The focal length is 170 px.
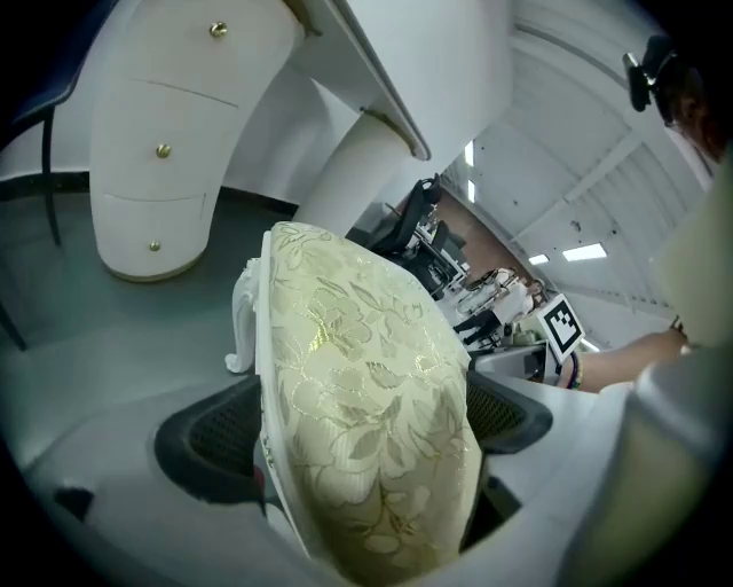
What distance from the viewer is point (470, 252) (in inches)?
220.78

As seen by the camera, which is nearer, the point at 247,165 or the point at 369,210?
the point at 247,165

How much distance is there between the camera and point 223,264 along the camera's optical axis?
1.696 ft

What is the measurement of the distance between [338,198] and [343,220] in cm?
11.2

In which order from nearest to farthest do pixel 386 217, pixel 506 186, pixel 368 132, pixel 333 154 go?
pixel 368 132
pixel 333 154
pixel 386 217
pixel 506 186

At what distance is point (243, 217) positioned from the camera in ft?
2.443

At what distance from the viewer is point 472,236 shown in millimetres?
5519

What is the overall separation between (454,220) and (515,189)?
2.949 meters

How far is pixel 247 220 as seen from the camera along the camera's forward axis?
75.3 cm

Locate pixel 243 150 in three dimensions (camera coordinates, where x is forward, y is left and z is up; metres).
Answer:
(0.576, 0.584, 0.663)

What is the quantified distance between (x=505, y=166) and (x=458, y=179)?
2.499m

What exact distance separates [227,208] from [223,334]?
70.1cm

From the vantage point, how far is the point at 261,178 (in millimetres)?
756

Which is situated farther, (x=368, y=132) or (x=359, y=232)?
(x=359, y=232)

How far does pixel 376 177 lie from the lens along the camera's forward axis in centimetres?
67.6

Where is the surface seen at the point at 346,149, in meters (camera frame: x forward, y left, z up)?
(0.603, 0.086, 0.591)

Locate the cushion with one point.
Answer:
(355, 390)

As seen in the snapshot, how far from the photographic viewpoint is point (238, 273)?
1.791 ft
